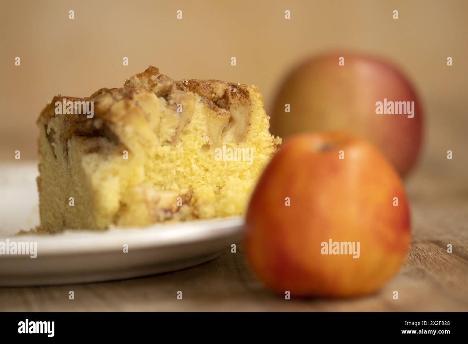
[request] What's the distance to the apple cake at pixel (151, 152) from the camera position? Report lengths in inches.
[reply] ~12.4 in
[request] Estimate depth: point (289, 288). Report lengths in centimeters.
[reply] ~26.6 cm
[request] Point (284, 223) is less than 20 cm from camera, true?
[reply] No
